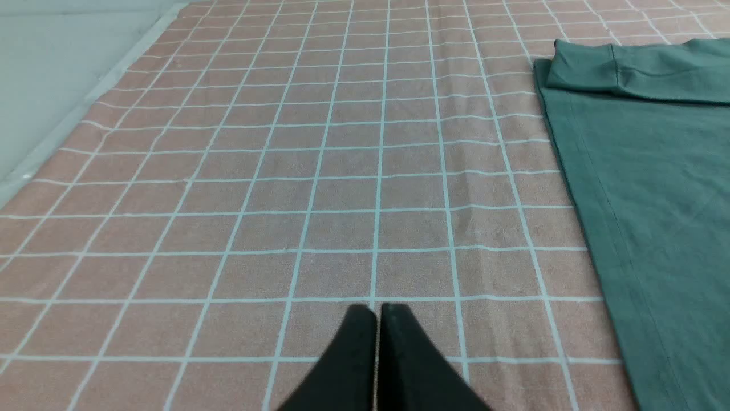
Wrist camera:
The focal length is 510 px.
[request] I need to know which of the point at x=498, y=73 and the point at x=406, y=164 is farther from the camera.
[reply] the point at x=498, y=73
[request] For this photo, is the point at x=374, y=339 or the point at x=214, y=236 closer to the camera?
[reply] the point at x=374, y=339
[request] Please estimate how far the point at x=417, y=201 lies from the point at x=406, y=164. Measure in centimeters.
[reply] approximately 4.5 centimeters
